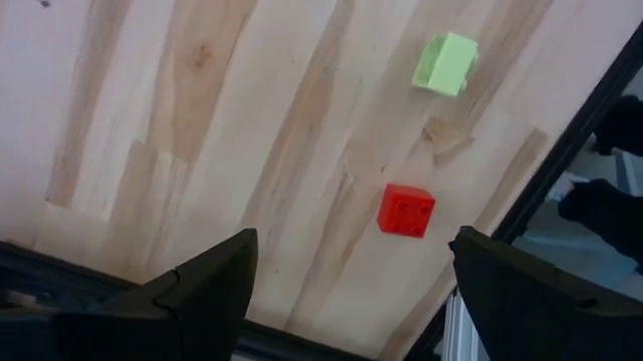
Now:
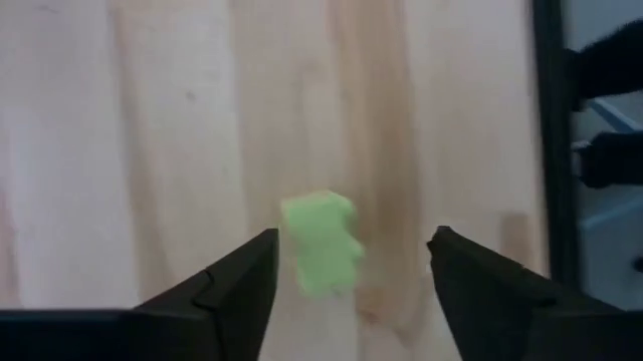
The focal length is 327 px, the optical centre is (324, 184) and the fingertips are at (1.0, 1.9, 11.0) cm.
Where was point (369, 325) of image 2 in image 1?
[423, 141]
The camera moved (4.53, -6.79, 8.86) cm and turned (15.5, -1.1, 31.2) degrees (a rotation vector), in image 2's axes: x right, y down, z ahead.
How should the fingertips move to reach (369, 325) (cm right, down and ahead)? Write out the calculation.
Same point in image 1: (423, 141)
Lens distortion: small
With the camera's turn undone = (423, 141) rotated by (-15.5, 1.1, -31.2) degrees = (415, 179)
Disparity in y = 179 − 325 = -146 px
Pixels from centre = 179 − 184 = -5 px
Depth = (focal length × move down − pixels from centre × move ahead) / disparity = (327 × (-6.79) − (-5) × 8.86) / (-146) = (-2220.33 − (-44.3)) / (-146) = -2176.03 / (-146) = 14.9 cm
Right of the camera = (x − centre x) × depth / focal length = (369 − 324) × 14.9 / 327 = 2.1 cm
Down from the camera = (y − centre y) × depth / focal length = (325 − 184) × 14.9 / 327 = 6.4 cm
Offset = (right, down, depth) − fingertips = (2.1, 6.4, 14.9) − (1.0, 1.9, 11.0) = (1.1, 4.5, 3.9) cm
Between the fingers? no
